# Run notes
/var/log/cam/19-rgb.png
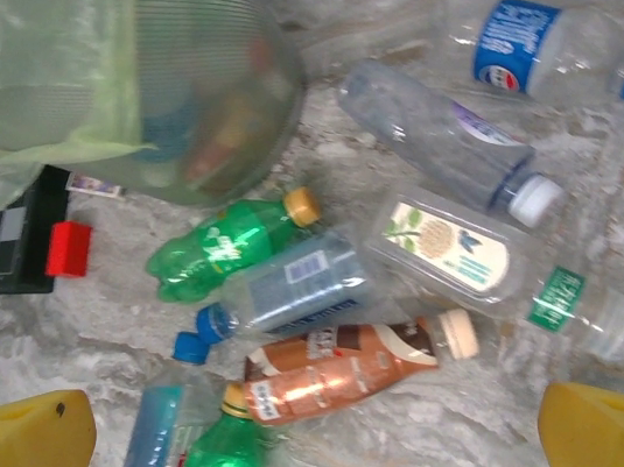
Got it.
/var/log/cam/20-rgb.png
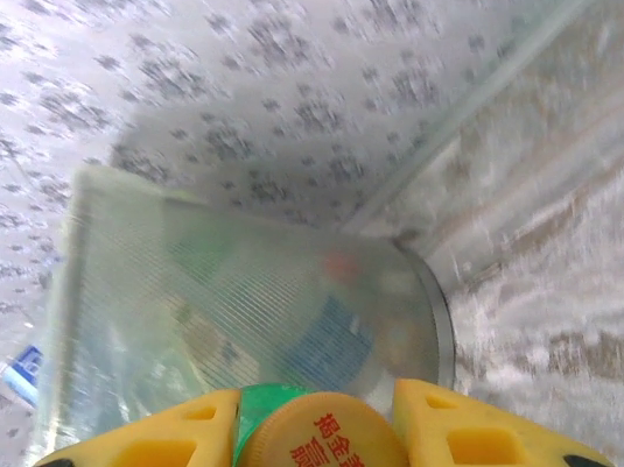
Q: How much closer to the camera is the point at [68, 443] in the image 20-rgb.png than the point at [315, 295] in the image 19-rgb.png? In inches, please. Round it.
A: 4
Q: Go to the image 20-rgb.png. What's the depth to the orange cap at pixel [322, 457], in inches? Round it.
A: 3
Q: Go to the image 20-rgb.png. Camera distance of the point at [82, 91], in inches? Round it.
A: 14
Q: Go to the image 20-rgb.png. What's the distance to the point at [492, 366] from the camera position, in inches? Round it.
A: 13
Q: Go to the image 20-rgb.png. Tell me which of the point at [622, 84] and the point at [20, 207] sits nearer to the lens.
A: point at [622, 84]
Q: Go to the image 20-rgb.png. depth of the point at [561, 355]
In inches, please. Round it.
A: 11
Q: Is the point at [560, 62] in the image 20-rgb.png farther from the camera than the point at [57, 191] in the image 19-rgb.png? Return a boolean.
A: False
